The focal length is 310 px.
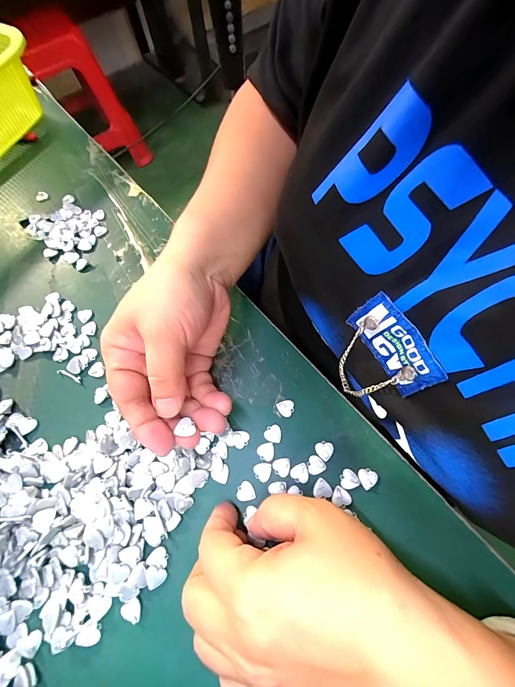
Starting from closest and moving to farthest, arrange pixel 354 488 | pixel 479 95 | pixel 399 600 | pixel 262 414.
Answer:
1. pixel 479 95
2. pixel 399 600
3. pixel 354 488
4. pixel 262 414

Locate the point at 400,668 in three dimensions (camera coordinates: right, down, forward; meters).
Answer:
(0.056, 0.126, 0.125)

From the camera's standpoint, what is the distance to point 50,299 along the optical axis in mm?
279

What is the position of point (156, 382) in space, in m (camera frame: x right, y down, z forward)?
(-0.059, 0.022, 0.183)

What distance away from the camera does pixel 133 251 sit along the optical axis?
298 mm

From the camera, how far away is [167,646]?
0.189m

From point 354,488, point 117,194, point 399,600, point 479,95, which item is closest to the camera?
point 479,95

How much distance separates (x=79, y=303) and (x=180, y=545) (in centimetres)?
21.2

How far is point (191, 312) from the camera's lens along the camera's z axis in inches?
7.17

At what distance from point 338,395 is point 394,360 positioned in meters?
0.074

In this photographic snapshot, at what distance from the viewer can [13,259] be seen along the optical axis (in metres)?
0.305

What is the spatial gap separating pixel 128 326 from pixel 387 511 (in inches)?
7.89

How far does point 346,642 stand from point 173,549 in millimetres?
118

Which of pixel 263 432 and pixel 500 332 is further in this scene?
pixel 263 432

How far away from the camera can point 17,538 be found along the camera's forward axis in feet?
0.680

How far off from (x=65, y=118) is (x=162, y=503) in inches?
17.80

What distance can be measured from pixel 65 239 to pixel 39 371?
134 mm

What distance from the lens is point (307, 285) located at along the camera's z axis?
7.59 inches

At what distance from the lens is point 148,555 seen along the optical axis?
202mm

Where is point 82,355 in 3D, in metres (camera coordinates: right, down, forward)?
(-0.143, 0.009, 0.257)

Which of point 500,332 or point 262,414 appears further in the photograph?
point 262,414

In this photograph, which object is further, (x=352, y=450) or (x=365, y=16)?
(x=352, y=450)

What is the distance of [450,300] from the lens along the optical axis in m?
0.139
